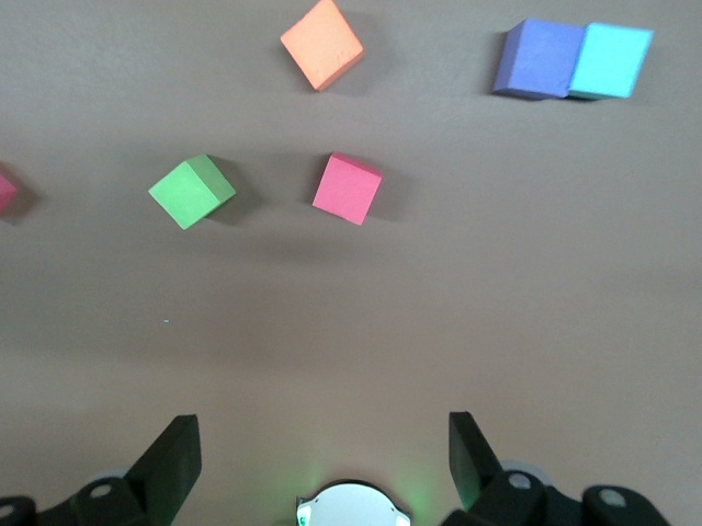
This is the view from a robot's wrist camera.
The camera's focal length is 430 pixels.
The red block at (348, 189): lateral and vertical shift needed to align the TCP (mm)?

right by 8, up by 107

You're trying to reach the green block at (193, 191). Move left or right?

left

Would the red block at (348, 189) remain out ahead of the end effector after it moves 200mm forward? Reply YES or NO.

YES

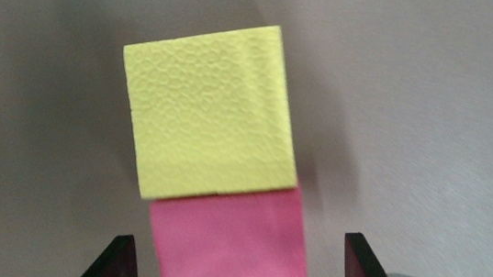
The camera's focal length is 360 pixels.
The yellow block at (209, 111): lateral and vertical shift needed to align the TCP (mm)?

left by 10, up by 62

